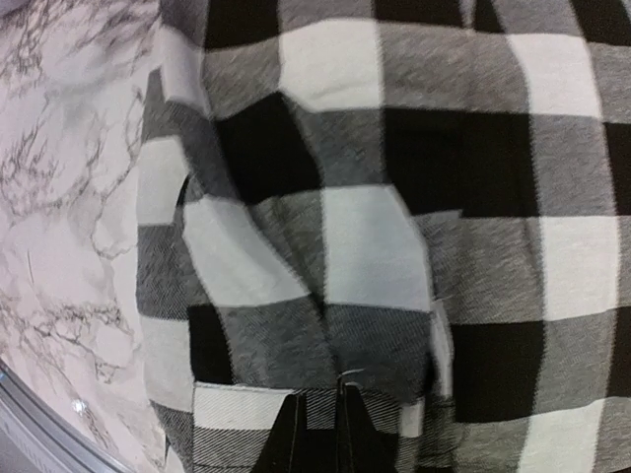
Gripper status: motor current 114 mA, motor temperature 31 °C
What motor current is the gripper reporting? The gripper is reporting a motor current of 114 mA.
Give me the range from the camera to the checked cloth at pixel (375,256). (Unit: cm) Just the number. 11.1
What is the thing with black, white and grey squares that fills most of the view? A checked cloth
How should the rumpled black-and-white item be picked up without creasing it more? Pinch an edge and lift gently
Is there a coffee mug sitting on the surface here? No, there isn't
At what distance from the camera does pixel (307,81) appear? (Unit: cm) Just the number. 11.7
